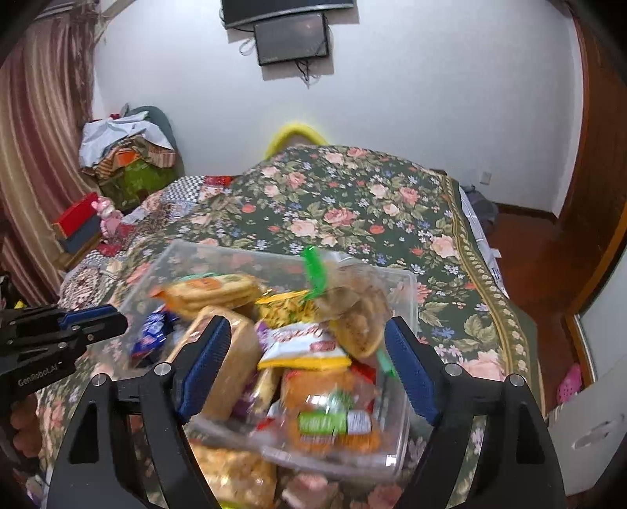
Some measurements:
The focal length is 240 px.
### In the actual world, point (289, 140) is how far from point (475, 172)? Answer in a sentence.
The 3D distance between point (289, 140) and point (475, 172) comes to 49 inches.

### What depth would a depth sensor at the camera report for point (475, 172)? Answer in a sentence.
From the viewpoint of this photo, point (475, 172) is 49 inches away.

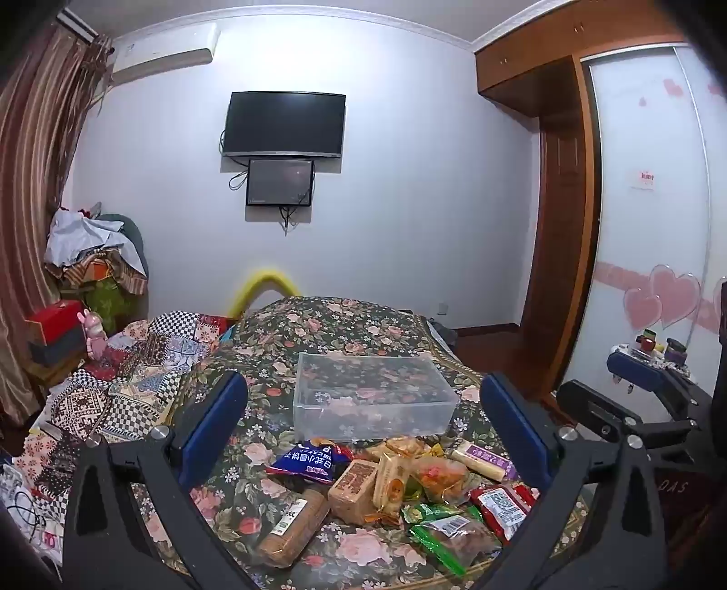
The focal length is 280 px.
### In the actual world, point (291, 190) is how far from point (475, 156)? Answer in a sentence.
The 3D distance between point (291, 190) and point (475, 156) comes to 54 inches.

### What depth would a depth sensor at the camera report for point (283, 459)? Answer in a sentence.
From the viewpoint of this photo, point (283, 459) is 12 inches away.

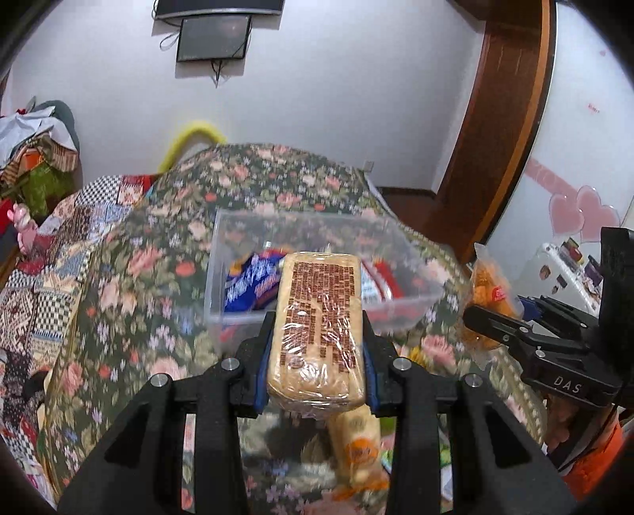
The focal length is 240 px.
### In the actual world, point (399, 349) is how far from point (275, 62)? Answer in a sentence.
The 3D distance between point (399, 349) and point (275, 62) comes to 61 inches.

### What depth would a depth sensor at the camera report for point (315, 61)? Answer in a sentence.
From the viewpoint of this photo, point (315, 61) is 46 inches away.

